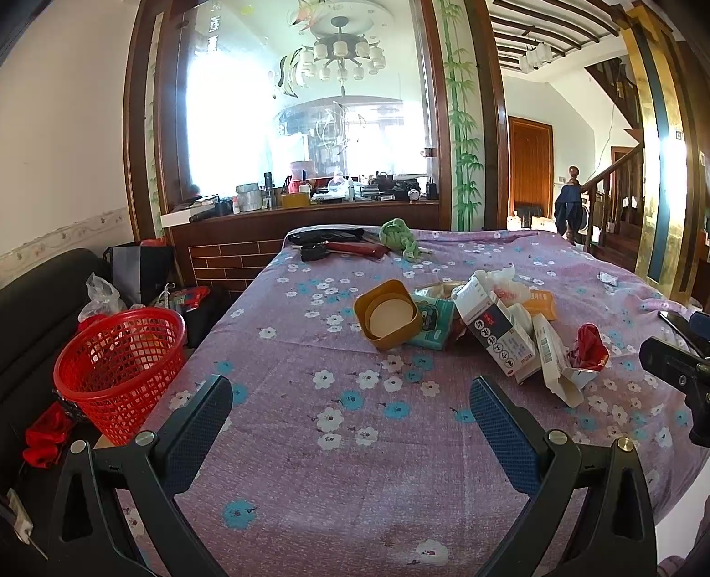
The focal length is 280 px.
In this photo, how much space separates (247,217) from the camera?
1006 mm

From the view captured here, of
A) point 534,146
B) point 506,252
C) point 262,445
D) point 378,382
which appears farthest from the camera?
point 534,146

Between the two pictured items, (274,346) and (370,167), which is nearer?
(274,346)

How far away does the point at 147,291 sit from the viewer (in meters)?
0.954

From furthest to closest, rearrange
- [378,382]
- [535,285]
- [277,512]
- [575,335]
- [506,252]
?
[506,252] → [535,285] → [575,335] → [378,382] → [277,512]

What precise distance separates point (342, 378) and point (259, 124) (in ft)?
3.985

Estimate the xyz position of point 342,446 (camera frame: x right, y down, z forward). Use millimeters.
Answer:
(-9, 119, 188)

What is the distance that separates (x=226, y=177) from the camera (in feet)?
3.820

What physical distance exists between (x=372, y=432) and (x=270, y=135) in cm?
123.6

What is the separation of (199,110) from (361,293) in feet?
4.456

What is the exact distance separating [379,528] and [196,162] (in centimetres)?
153.8

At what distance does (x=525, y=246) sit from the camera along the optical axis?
674mm

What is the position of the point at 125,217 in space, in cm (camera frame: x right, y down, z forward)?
(-127.7, -40.6, 113.4)

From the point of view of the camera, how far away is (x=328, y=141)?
105.7 centimetres

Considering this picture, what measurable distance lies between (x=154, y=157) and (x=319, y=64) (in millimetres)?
856

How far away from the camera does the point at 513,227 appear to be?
4.021 metres

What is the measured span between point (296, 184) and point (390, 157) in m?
0.404

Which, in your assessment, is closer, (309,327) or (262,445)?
(262,445)

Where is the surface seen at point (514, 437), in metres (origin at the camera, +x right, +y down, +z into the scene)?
(0.050, 0.046, 0.068)

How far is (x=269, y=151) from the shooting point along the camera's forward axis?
3.594ft

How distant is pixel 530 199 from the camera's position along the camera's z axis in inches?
158.88

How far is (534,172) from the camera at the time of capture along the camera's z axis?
12.590ft

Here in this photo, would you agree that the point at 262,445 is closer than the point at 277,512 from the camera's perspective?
No
